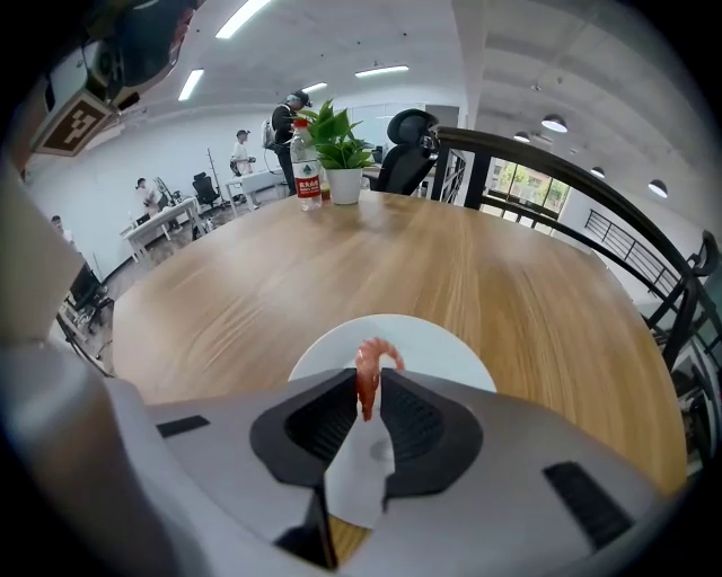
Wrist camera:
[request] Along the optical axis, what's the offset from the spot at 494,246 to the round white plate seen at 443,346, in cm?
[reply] -17
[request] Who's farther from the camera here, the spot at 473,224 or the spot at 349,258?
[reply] spot at 473,224
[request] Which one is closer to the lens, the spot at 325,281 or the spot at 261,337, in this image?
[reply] spot at 261,337
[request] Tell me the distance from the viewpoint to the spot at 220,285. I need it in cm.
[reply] 22
